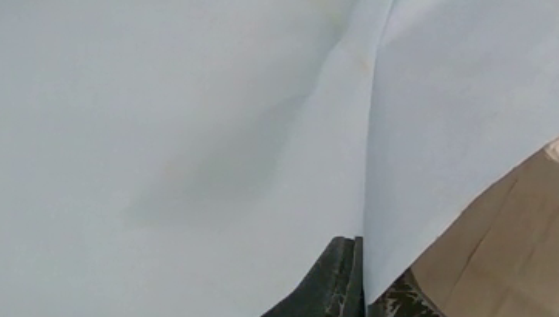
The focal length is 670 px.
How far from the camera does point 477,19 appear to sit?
146 mm

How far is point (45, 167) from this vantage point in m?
0.221

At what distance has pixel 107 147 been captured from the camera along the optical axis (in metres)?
0.215

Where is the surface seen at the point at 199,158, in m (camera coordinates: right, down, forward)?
(-0.022, 0.000, 0.199)

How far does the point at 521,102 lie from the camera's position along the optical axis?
0.127 metres

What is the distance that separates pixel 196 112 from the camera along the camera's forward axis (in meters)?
0.204

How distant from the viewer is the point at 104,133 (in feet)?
0.712

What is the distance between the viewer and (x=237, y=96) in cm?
19.9

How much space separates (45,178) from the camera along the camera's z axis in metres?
0.220

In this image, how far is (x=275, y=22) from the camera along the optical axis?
7.85 inches
